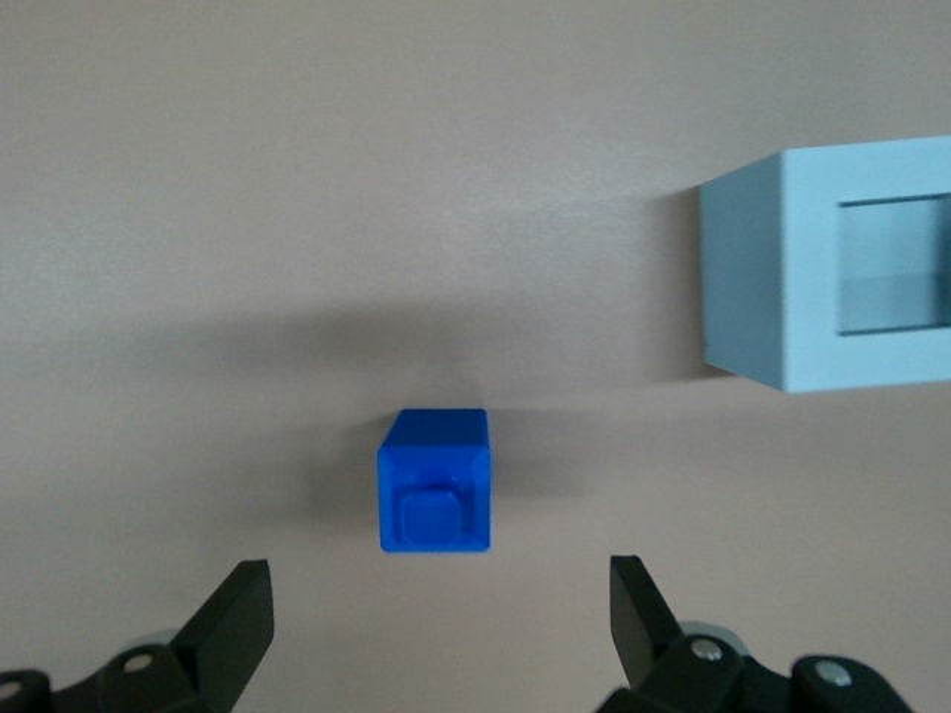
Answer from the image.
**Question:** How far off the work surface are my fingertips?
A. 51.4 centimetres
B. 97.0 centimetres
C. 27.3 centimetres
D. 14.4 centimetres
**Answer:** D

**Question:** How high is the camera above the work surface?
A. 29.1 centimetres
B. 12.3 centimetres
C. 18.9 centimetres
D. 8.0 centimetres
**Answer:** A

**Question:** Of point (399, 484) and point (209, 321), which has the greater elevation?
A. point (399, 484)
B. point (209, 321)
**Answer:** A

